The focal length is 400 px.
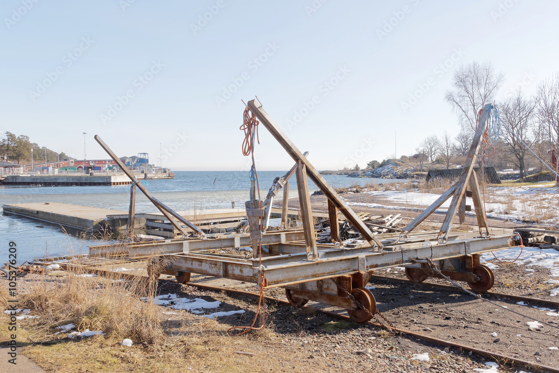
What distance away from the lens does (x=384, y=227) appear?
13508 mm

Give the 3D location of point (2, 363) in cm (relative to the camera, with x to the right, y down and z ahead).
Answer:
(-277, 177, 396)

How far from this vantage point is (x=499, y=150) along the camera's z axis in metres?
53.0

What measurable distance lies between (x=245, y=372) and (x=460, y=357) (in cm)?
251

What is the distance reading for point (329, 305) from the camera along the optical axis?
650cm

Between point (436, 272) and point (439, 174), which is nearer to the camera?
point (436, 272)

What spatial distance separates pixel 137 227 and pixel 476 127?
15491mm

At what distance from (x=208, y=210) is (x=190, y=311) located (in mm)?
13066

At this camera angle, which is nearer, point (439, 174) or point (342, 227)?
point (342, 227)

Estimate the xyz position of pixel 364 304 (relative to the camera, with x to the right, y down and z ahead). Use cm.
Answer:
(120, 168, 564)

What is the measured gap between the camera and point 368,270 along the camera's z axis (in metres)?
5.75

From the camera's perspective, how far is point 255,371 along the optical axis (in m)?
4.05

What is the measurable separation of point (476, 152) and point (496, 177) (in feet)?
117

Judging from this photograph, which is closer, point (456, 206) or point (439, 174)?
point (456, 206)

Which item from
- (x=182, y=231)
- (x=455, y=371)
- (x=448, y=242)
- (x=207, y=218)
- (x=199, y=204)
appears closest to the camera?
(x=455, y=371)

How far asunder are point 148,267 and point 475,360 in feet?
18.7

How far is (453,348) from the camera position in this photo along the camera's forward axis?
4.84 meters

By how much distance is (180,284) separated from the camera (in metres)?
8.42

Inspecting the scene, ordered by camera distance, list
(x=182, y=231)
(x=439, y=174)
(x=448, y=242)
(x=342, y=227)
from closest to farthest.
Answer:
1. (x=448, y=242)
2. (x=182, y=231)
3. (x=342, y=227)
4. (x=439, y=174)

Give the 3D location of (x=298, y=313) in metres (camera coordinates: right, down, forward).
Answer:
(0.30, 2.01, 6.29)

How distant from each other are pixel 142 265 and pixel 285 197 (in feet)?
14.2

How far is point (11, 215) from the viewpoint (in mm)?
28172

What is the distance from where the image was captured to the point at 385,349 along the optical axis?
484 centimetres
